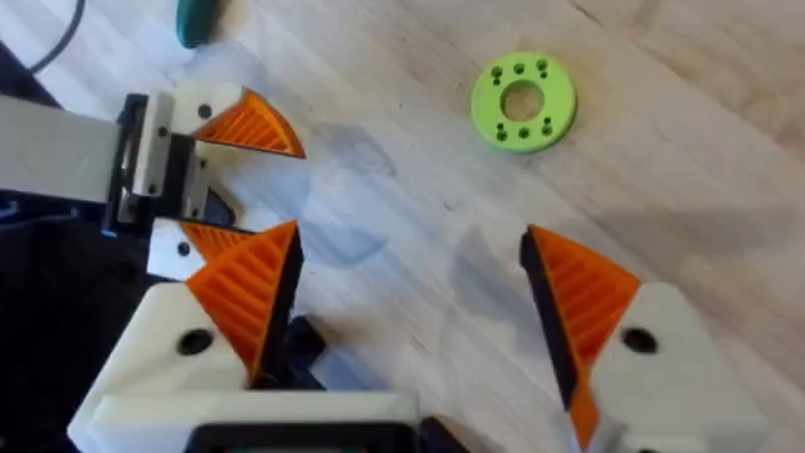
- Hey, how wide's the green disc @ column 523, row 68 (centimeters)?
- 8.9 cm
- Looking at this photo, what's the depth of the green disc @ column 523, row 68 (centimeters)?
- 40.8 cm
